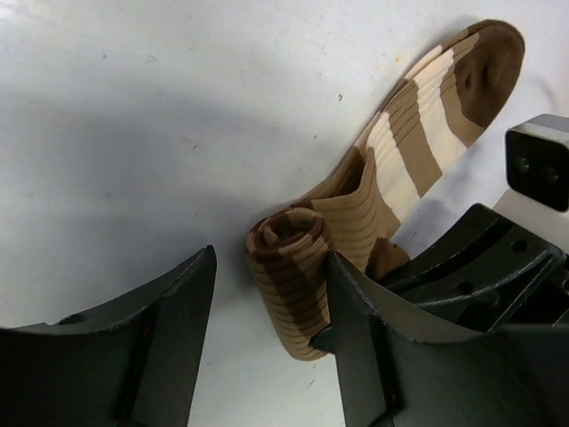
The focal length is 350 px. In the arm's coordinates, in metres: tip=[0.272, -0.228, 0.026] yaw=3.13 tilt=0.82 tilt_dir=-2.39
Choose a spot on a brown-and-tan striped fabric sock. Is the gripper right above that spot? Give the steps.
Brown-and-tan striped fabric sock: at (451, 95)
Spot straight below the gripper: (269, 257)
Offset right in the image ≈ 0.133 m
Offset up in the image ≈ 0.065 m
Image right, in the arm's axes = (cos(yaw), sin(yaw)) = (cos(3.13), sin(3.13)) = (-1.000, 0.012)
Image up, in the arm's axes = (-sin(yaw), cos(yaw)) = (-0.012, -1.000)
Move = offset right × image right + offset up × image up = 0.133 × (-1.000, 0.012) + 0.065 × (-0.012, -1.000) = (-0.134, -0.063) m
New position = tip + move = (0.272, -0.228) + (-0.134, -0.063) = (0.138, -0.291) m
Distance to move = √((-0.134)² + (-0.063)²) = 0.148 m
Lined up (within 0.02 m)? 0.148 ≥ 0.02, so no
